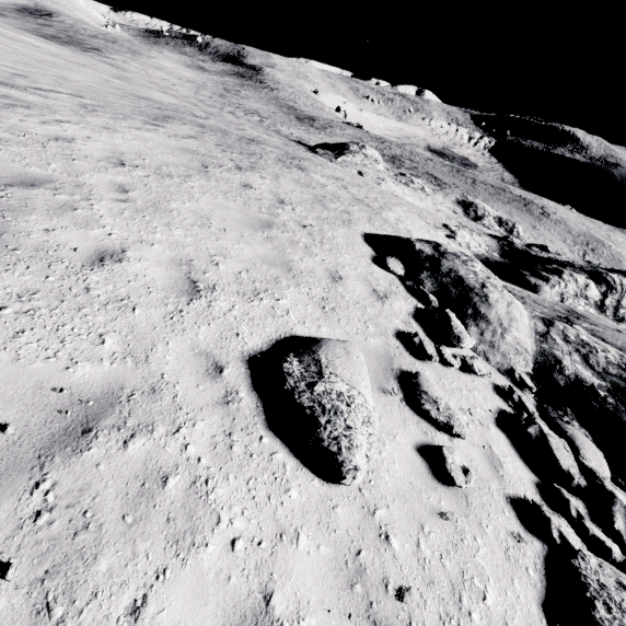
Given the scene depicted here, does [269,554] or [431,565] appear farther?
[431,565]

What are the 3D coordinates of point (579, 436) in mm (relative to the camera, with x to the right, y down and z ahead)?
(5150, 2376, 6998)

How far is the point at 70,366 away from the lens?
3035 mm

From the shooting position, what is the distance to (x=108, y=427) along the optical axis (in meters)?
2.82

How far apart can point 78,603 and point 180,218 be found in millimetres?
5368

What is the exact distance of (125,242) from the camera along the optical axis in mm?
4757

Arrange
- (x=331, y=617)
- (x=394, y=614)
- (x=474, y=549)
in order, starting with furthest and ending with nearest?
(x=474, y=549), (x=394, y=614), (x=331, y=617)

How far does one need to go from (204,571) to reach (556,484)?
5.72 m

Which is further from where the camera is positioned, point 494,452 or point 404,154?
point 404,154

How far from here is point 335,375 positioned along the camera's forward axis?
425 cm

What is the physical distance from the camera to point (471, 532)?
156 inches

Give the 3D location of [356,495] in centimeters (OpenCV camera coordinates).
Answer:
(42, 180, 352)

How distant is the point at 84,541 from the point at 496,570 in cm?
390

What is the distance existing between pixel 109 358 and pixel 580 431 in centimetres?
850

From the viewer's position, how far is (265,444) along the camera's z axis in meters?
3.42

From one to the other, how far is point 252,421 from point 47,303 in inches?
92.5

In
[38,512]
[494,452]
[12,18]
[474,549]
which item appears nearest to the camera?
[38,512]

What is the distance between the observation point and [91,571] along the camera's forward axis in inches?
84.3

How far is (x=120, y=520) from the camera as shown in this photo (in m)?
2.41

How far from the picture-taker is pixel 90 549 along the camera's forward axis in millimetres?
2213

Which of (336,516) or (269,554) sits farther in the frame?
(336,516)

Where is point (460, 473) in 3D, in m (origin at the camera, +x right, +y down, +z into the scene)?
(1.80, 1.96, 4.40)

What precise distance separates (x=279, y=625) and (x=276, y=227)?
689 cm
